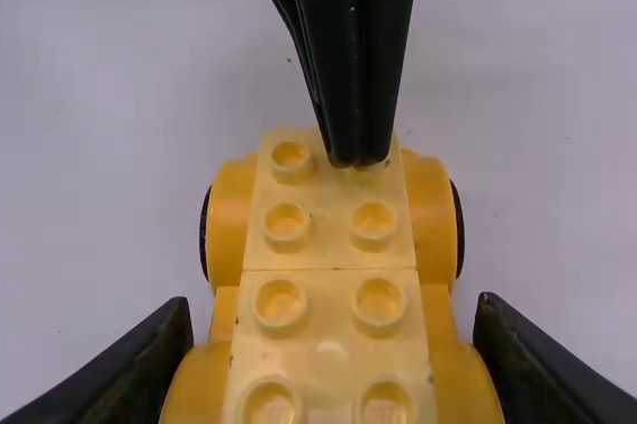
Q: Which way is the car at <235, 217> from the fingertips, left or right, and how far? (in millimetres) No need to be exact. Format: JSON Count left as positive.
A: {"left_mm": 22}
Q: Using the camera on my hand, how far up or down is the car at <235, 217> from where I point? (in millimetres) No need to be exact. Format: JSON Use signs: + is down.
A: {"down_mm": -20}
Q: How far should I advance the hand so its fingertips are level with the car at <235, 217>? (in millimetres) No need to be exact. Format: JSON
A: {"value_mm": 10}
